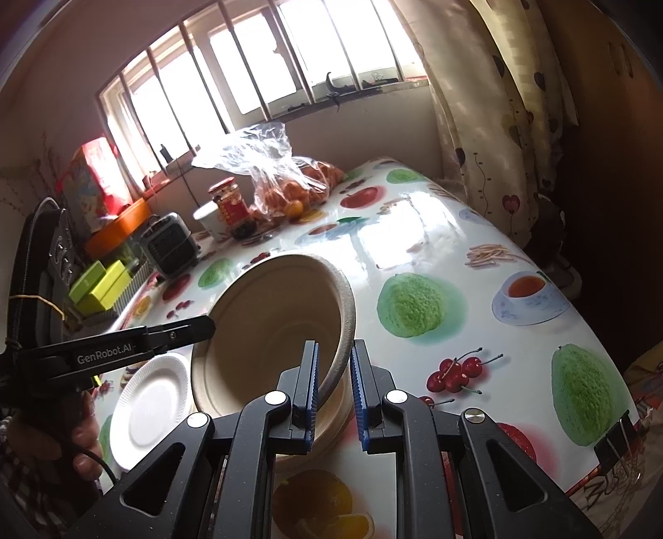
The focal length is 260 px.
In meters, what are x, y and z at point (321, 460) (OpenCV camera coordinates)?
(-0.007, 0.138, 0.163)

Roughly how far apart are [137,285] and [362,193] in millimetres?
683

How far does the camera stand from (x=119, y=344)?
9.0cm

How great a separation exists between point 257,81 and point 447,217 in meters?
0.663

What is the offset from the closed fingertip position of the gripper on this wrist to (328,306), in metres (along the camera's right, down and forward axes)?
(-0.002, -0.020, 0.039)

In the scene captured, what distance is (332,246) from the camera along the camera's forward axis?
1.274ft

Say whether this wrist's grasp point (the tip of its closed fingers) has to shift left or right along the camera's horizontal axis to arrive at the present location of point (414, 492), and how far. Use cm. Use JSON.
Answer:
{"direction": "right", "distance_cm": 1.7}

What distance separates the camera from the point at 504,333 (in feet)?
0.597

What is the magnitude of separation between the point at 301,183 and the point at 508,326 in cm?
46.5

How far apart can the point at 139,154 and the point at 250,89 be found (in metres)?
0.510

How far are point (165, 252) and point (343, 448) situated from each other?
0.540 meters

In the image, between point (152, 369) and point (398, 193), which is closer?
point (152, 369)

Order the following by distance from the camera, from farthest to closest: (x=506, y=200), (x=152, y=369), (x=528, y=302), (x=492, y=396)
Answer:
(x=506, y=200)
(x=152, y=369)
(x=528, y=302)
(x=492, y=396)

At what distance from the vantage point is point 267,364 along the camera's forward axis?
0.614 feet

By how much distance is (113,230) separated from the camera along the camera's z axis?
23.30 inches

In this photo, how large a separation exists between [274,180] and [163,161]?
0.532 metres

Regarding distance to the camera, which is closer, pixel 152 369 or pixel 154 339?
pixel 154 339

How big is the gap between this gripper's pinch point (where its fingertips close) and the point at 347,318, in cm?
2.0

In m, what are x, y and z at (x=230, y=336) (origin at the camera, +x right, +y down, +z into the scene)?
(-0.078, 0.043, 0.186)

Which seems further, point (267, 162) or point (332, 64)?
point (332, 64)

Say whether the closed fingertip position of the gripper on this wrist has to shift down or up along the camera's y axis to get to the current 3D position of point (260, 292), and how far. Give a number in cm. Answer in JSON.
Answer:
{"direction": "up", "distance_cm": 2.9}

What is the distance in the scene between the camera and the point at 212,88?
56.3cm

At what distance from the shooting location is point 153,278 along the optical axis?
591mm

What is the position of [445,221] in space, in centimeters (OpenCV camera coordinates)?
(16.3, -8.5, 32.9)

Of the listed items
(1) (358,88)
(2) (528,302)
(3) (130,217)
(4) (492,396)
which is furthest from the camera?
(3) (130,217)

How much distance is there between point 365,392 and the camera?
8.0 centimetres

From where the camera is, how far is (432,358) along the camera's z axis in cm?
19.9
